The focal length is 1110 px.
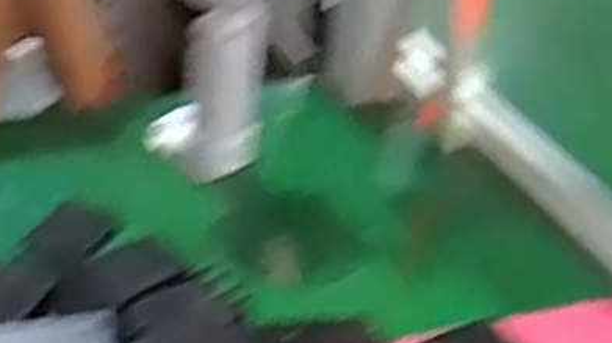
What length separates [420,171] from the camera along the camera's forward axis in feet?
2.436

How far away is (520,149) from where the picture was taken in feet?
2.485

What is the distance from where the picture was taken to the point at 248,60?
65.5cm

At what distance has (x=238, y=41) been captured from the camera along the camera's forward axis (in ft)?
2.116

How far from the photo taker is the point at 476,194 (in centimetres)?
72.1

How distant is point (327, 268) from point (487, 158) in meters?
0.183

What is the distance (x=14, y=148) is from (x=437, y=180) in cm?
27.1

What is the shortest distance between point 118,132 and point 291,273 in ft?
0.548

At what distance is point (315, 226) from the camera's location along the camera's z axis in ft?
2.119

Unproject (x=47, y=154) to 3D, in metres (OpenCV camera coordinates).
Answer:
(-0.160, -0.011, 0.685)

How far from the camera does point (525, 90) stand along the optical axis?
1951 millimetres

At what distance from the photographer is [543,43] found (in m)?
1.870

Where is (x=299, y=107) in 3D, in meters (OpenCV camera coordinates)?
(-0.004, -0.044, 0.763)

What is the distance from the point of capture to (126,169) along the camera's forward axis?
0.682 metres

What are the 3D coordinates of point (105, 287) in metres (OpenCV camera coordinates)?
(-0.100, 0.058, 0.554)
